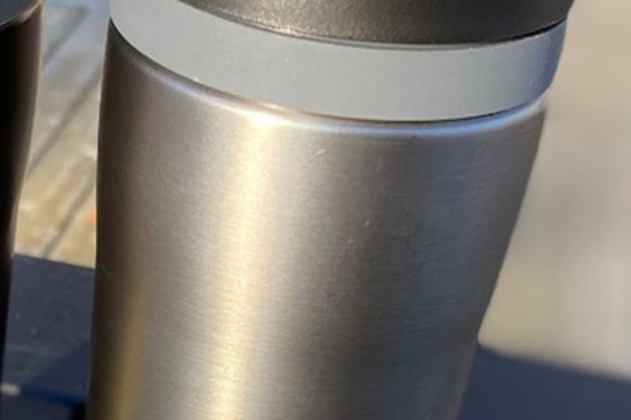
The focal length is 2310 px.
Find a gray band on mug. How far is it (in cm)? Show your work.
Position in the image: (330, 65)
Endpoints: (114, 24), (541, 92)
Apparent size = √((541 - 114)² + (92 - 24)²) = 432 px
True size ≈ 7.3 cm
Distance from the camera = focal length × true size / apparent size = 2310 × 7.3 / 432 = 39.0 cm
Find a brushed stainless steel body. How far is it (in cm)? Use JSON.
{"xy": [285, 365], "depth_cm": 41.4}
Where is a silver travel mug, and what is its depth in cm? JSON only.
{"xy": [300, 246], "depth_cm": 40.1}
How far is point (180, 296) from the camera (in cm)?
41.7
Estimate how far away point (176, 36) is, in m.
0.39
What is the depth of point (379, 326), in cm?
41.1
